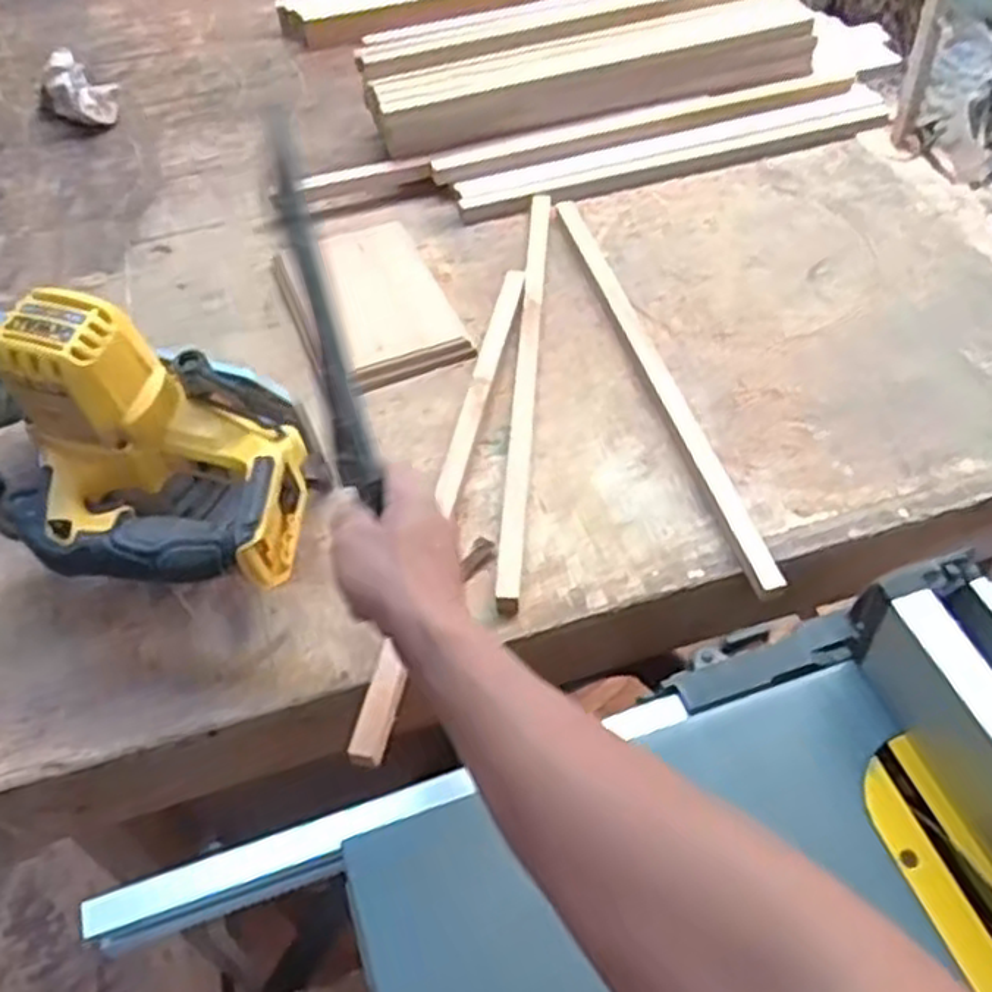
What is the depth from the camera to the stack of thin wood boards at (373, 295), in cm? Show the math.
Opposite edges: (299, 337), (440, 286)
Real span across the view ≈ 14.1 cm
Span in pixels = sqrt((440 - 299)^2 + (337 - 286)^2) = 150 px
Focal length ≈ 940 px
Distance from the camera = focal length * real span / span in pixels = 940 * 14.1 / 150 = 88.4 cm
